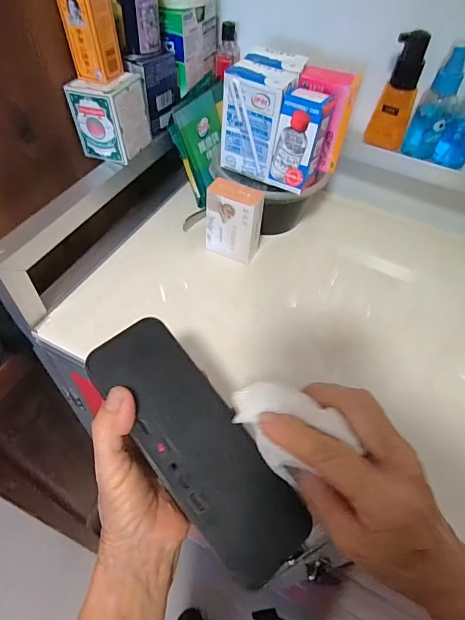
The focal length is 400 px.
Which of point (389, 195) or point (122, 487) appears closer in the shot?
point (122, 487)

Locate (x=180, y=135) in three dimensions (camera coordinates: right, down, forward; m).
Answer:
(-0.063, -0.209, 0.475)

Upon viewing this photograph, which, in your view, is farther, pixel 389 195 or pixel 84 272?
pixel 389 195

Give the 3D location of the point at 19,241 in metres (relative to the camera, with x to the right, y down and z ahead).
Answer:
(-0.196, -0.063, 0.365)

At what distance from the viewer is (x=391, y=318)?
0.44 meters

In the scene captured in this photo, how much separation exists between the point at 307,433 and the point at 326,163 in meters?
0.34

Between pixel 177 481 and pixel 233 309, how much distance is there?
0.22m

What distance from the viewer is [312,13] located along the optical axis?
1.540 ft

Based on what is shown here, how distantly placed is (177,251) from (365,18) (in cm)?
33.7

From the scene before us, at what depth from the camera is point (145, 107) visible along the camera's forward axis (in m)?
0.44

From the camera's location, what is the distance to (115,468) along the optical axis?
0.24 meters

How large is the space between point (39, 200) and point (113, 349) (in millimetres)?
244

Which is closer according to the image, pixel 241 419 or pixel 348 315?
pixel 241 419

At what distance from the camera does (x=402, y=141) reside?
0.48 m

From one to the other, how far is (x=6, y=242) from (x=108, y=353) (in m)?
0.18

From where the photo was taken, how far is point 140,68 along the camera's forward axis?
0.42 m

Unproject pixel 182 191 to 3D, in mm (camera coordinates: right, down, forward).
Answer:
(-71, -171, 571)

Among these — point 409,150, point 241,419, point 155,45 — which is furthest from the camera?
point 409,150

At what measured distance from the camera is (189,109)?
47.3 centimetres

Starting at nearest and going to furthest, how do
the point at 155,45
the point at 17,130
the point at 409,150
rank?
the point at 17,130, the point at 155,45, the point at 409,150

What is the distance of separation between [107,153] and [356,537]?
422mm

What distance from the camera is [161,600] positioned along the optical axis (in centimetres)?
25.5

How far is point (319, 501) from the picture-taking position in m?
0.23
